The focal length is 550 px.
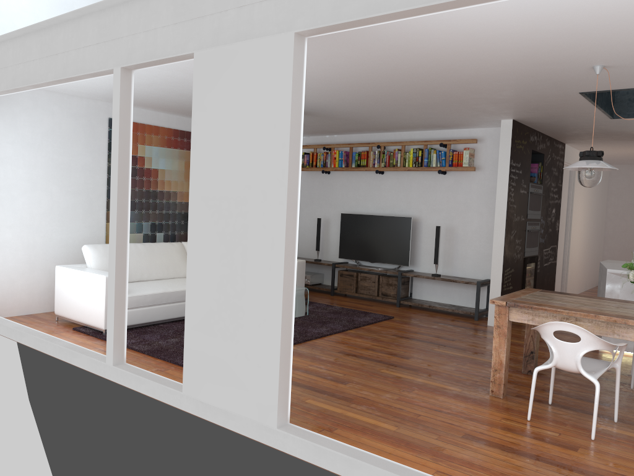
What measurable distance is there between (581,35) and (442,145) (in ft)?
13.4

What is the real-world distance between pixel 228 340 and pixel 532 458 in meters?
1.86

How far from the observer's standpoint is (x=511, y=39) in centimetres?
357

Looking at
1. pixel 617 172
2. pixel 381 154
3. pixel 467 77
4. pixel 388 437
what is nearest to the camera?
pixel 388 437

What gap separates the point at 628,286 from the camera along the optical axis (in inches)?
217

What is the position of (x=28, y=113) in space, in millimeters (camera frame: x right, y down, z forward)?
(-3149, -1353, 5986)

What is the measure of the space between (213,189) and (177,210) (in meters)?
4.63

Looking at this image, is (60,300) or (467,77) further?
(60,300)

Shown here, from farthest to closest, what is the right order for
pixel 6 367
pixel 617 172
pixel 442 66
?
pixel 617 172 → pixel 6 367 → pixel 442 66

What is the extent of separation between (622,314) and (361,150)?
5304mm

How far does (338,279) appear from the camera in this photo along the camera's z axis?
27.5ft

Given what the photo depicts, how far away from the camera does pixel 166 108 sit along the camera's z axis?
6986 millimetres

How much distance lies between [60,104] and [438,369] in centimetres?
502

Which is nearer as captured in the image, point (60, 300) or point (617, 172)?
point (60, 300)

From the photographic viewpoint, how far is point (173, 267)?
659 centimetres

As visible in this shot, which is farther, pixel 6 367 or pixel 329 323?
pixel 6 367

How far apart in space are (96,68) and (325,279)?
217 inches

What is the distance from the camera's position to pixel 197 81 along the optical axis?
3296 mm

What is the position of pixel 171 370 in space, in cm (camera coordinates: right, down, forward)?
(-116, 106, 439)

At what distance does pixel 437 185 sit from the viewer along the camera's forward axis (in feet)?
25.4

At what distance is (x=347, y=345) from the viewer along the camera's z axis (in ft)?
17.9

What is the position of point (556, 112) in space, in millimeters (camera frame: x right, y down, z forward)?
(2604, -1365, 5976)

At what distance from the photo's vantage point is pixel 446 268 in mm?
7675
